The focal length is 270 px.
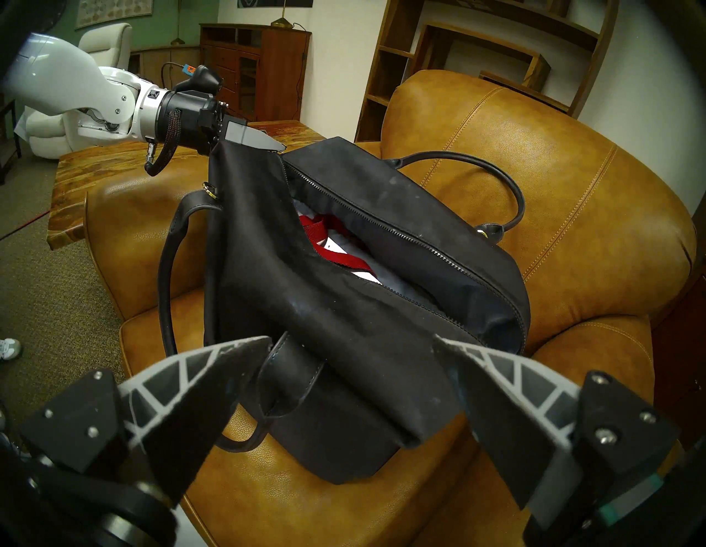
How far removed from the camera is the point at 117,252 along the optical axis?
374 millimetres

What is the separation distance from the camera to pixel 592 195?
1.351ft

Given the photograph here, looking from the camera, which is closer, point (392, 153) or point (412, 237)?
point (412, 237)

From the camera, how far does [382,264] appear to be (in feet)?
1.217

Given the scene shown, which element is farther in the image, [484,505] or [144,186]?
[144,186]

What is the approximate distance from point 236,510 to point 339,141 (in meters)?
0.507

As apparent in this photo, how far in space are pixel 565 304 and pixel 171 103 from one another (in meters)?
0.701

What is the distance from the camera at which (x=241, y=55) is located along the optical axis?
2124 millimetres

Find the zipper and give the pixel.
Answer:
[401, 235]

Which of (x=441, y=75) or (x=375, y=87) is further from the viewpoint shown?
(x=375, y=87)

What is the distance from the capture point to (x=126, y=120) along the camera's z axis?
0.291 meters

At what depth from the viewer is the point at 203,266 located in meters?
0.470

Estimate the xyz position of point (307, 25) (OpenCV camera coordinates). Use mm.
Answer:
(-363, -2106, 2021)

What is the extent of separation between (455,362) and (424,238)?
0.646ft

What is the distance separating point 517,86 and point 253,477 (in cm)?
145.5

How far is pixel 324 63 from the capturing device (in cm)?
204.7

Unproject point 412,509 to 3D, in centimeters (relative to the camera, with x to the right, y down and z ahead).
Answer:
(8.1, 30.7, 29.2)

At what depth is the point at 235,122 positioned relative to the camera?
0.303 meters
